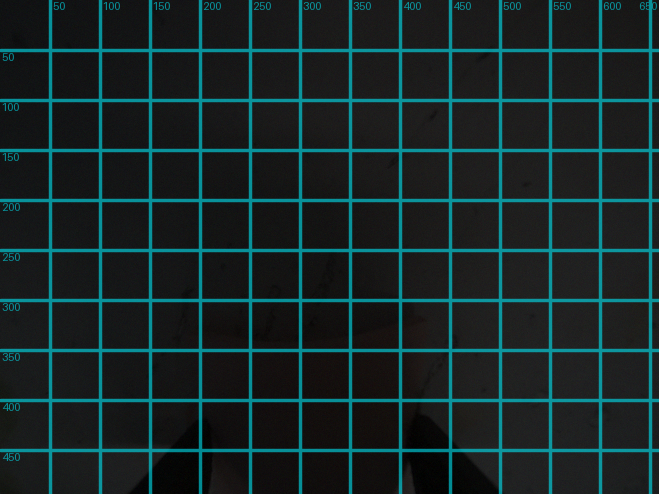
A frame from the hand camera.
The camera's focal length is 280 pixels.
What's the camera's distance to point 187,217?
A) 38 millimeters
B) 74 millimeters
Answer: B
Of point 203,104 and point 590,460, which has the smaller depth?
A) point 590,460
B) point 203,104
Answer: B
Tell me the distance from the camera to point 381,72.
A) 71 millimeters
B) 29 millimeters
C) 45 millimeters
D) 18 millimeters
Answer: A
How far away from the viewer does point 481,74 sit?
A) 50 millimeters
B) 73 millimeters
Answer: B
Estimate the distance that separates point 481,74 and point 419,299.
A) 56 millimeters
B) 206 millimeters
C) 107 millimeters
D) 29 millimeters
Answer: A
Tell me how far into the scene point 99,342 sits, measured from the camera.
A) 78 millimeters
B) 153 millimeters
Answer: A
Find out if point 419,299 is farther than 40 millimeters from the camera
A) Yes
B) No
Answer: A
